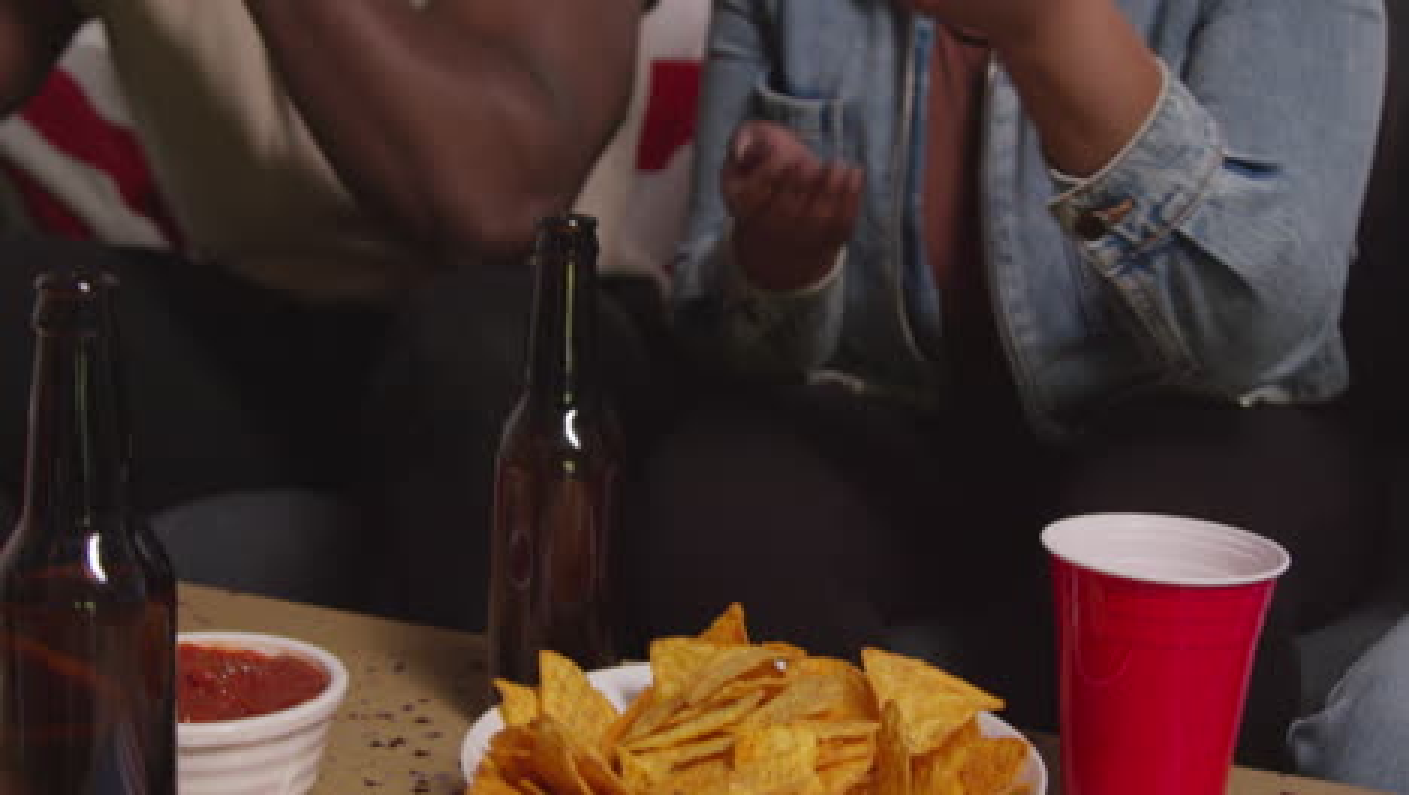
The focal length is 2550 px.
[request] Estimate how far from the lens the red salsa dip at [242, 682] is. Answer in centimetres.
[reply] roughly 109.2 centimetres
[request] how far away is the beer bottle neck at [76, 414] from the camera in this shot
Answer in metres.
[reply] roughly 0.968 metres
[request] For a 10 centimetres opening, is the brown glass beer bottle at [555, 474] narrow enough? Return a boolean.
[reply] true
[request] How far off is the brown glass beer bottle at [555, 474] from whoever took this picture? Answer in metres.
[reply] roughly 1.164 metres
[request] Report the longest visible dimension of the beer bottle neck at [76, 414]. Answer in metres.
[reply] roughly 0.088 metres
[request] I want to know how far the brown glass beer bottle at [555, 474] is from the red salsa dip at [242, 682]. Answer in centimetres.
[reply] roughly 17.2 centimetres
